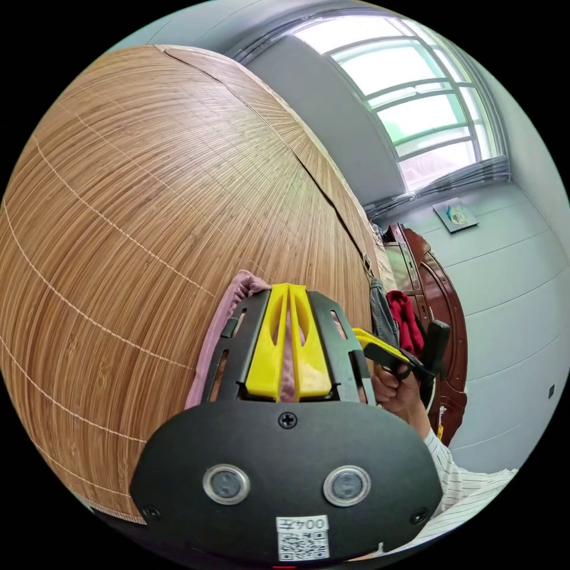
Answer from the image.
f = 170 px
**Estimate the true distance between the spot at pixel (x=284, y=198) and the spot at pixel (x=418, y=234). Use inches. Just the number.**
90.7

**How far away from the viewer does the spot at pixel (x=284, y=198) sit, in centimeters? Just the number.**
32.8

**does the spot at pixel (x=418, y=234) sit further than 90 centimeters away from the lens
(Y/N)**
Y.

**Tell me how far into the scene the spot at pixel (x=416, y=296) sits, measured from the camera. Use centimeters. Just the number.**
128.9

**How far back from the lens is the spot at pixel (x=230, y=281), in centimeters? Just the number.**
18.0

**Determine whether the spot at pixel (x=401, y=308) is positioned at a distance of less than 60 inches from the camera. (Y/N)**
Y.

